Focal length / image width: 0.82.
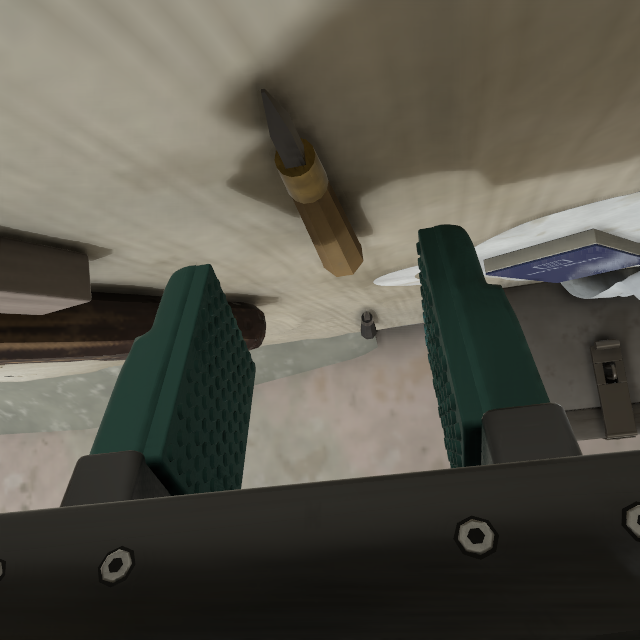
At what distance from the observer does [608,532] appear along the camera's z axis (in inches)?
2.22

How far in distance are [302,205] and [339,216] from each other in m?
0.018

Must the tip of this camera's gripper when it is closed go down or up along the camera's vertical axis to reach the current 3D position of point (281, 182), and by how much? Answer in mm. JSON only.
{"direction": "up", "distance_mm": 31}

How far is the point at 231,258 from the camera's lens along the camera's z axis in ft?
0.659

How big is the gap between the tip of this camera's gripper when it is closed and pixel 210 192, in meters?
0.042

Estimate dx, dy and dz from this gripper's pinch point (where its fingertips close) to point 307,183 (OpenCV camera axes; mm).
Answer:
(-4, -26, -18)

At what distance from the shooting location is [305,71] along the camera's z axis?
88mm

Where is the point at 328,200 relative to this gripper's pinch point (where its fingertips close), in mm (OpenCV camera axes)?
(0, -26, -3)

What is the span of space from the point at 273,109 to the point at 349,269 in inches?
3.73

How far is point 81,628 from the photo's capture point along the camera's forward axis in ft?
0.198

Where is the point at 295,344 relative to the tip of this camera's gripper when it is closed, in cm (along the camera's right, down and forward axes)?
(-2.9, 3.0, 44.7)

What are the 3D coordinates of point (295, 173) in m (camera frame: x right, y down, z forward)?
(-0.005, -0.030, 0.109)

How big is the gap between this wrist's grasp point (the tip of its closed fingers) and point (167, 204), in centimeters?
5.0

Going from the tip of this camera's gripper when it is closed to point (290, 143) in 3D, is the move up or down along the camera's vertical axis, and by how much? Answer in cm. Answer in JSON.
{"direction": "up", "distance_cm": 3.0}

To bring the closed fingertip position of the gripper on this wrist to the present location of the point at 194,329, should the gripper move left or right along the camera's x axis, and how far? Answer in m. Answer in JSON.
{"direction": "left", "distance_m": 0.027}

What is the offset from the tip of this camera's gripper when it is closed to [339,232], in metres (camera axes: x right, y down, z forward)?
(0.004, -0.021, 0.018)

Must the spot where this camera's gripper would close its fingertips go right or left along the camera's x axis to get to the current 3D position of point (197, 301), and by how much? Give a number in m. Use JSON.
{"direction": "left", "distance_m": 0.028}

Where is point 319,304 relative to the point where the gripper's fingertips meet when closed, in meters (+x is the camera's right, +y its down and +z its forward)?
(-0.002, -0.007, 0.211)

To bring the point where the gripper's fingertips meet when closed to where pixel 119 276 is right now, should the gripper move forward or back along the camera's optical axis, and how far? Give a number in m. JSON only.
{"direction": "forward", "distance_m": 0.075}
